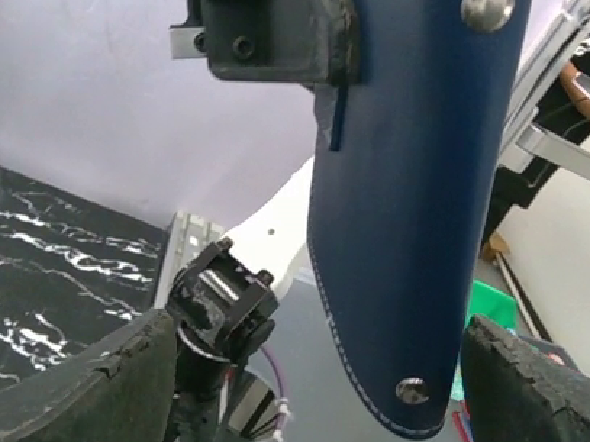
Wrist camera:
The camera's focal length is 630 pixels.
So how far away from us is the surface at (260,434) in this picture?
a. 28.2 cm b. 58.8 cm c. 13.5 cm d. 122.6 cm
b. 58.8 cm
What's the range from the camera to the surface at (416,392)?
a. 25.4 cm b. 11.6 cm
b. 11.6 cm
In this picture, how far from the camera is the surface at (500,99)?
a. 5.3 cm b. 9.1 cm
b. 9.1 cm
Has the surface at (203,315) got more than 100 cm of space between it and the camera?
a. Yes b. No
b. No
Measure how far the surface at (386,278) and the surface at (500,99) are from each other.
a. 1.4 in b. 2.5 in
a. 1.4 in
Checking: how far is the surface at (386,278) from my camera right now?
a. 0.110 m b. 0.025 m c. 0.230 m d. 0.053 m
a. 0.110 m
